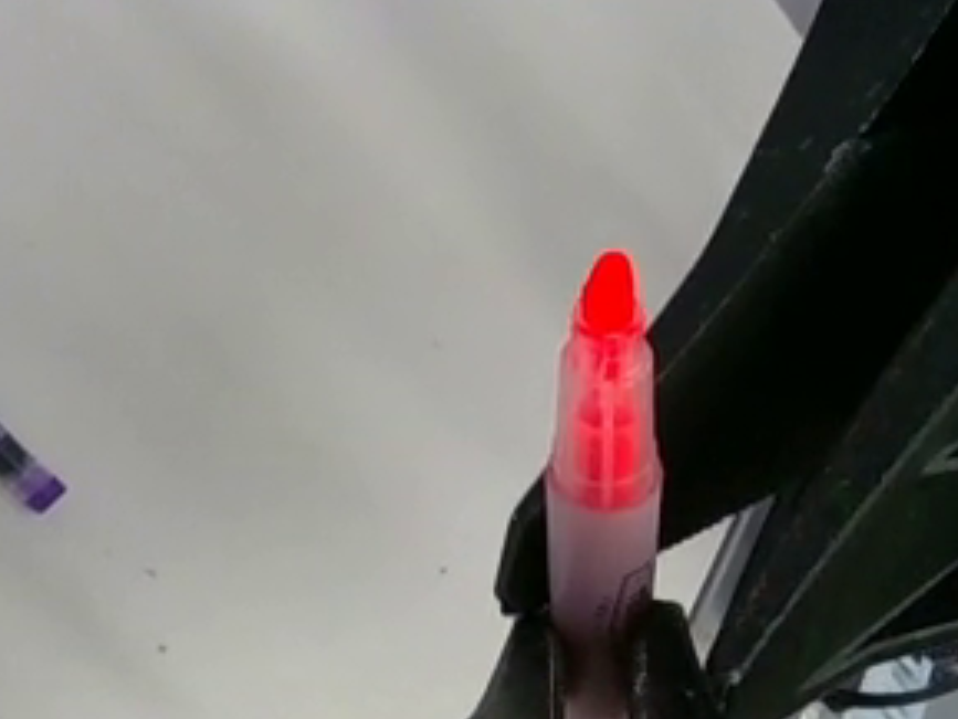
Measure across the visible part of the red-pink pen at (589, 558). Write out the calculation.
True size: about 1.1 cm
Edge pixels: (548, 558), (654, 558)
Apparent size = 654 - 548 = 106 px
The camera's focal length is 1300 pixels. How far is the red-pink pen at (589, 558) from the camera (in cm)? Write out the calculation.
Depth = focal length * true size / apparent size = 1300 * 1.1 / 106 = 13.5 cm
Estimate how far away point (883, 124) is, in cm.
14.7
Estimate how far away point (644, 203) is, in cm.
55.0
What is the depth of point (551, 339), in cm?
48.1
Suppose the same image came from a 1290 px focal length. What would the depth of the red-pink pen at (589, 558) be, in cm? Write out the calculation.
Depth = focal length * true size / apparent size = 1290 * 1.1 / 106 = 13.4 cm
